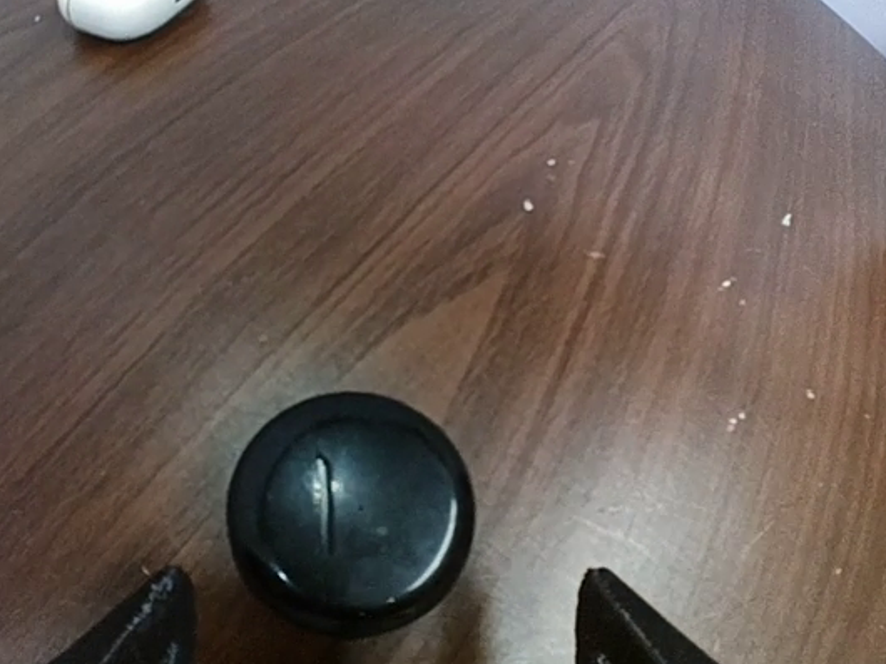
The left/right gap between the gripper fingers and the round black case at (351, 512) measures 0.6 centimeters left.
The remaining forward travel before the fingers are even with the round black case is 1.1 centimeters.
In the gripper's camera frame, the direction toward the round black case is up.
